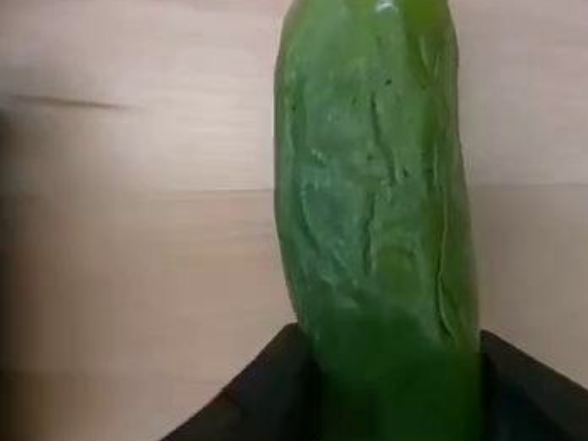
Judging by eye, the spot at pixel [335, 369] is 8.4 centimetres from the camera.
The distance between the camera and the spot at pixel [516, 61] comes out to 10.9 centimetres.
The depth of the spot at pixel [352, 48] is 8.4 centimetres.
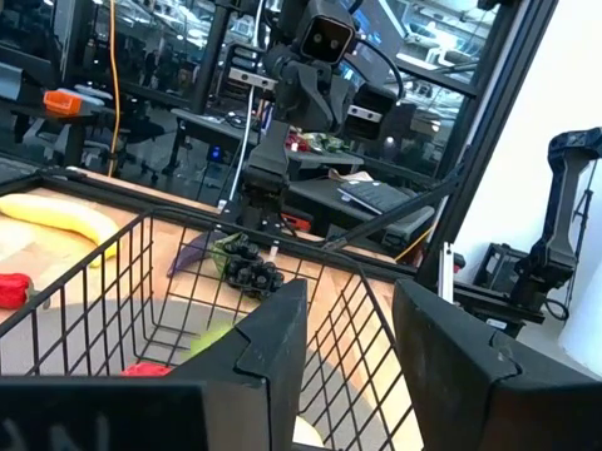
Judging by eye, the spot at pixel [64, 177] is 75.1 centimetres from the camera.
The distance between the camera and the spot at pixel [286, 112] comes out to 40.7 centimetres.
The depth of the spot at pixel [289, 251] is 78.9 centimetres.
